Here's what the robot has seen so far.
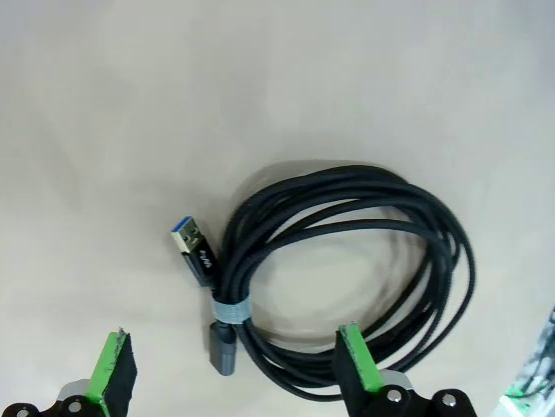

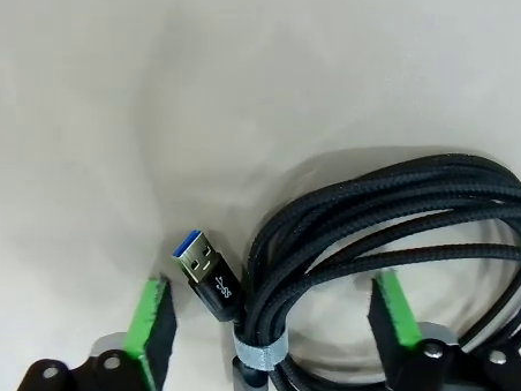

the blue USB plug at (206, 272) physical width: 1.3 cm
